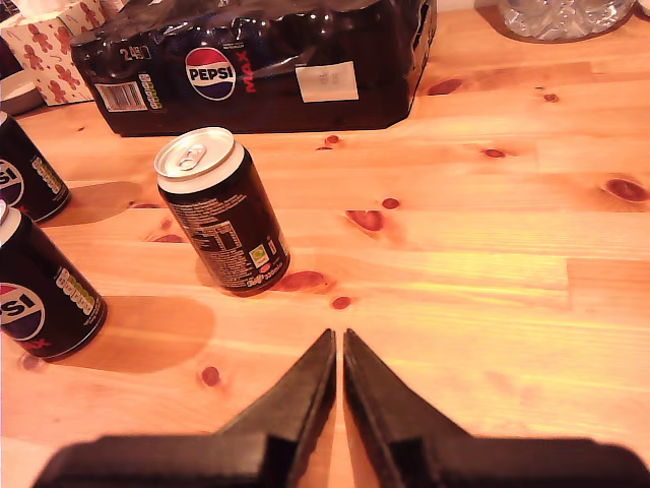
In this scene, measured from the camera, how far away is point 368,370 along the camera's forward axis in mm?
103

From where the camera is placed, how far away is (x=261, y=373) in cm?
30.3

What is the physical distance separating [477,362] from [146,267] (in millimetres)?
286

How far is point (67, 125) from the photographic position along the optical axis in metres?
0.66

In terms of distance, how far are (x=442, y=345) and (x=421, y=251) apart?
0.08 meters

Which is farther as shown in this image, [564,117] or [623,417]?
[564,117]

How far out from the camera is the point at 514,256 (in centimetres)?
32.4

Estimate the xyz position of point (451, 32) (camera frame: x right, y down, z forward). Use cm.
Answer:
(15.5, -27.9, 60.0)

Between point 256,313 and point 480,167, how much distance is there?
0.23m

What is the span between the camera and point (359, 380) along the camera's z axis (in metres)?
0.10

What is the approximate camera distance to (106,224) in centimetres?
46.6

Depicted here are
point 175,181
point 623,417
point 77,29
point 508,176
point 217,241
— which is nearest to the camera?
point 623,417

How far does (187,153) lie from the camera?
0.979ft

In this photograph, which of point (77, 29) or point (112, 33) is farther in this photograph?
point (77, 29)

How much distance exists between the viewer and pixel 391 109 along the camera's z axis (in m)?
0.47

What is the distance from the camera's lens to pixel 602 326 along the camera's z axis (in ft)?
0.90

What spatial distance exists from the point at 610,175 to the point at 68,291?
41.5 centimetres

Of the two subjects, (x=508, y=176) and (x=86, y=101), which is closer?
(x=508, y=176)

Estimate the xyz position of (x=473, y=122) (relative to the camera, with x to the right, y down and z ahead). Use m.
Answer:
(0.137, -0.120, 0.447)

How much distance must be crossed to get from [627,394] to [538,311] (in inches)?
2.56

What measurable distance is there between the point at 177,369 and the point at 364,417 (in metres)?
0.26

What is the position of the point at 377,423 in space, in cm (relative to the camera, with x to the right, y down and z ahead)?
(0.8, 3.1, 8.2)

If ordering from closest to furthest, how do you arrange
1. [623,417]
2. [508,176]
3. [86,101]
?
[623,417] → [508,176] → [86,101]
